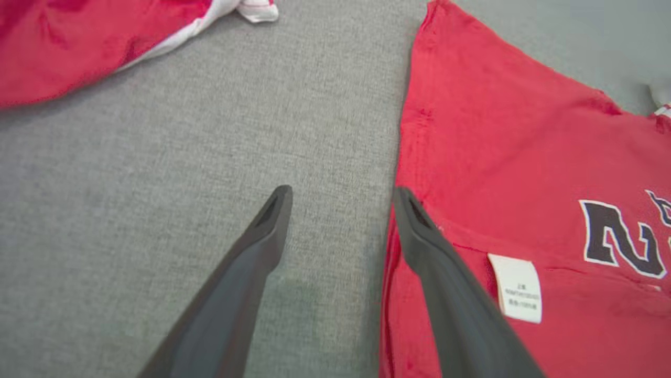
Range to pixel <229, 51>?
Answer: roughly 14.9 cm
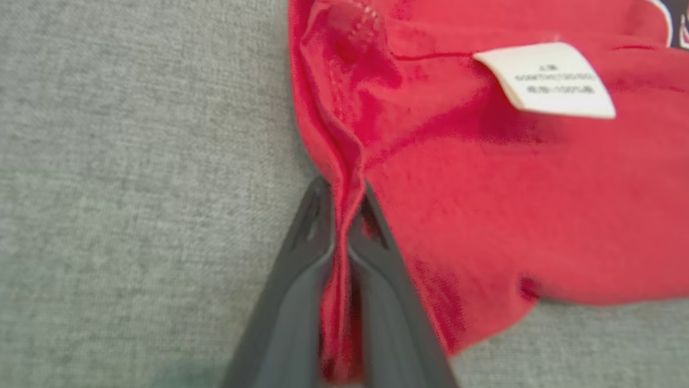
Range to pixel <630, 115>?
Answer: roughly 12.4 cm
